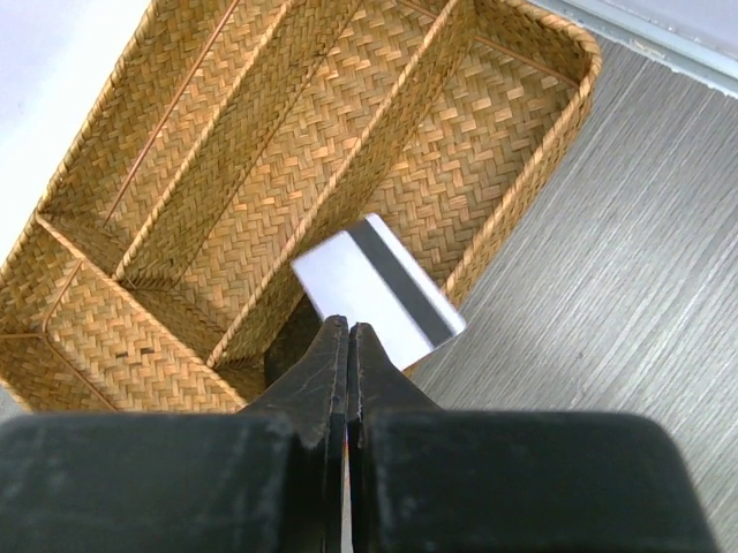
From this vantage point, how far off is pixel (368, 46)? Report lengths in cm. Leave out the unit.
32.5

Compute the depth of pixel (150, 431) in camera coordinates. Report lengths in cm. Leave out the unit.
3.4

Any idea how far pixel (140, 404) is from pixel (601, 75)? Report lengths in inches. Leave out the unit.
14.6

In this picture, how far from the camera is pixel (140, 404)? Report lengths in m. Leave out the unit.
0.353

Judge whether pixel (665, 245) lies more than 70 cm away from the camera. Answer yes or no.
no

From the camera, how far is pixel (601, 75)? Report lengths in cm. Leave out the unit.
28.9

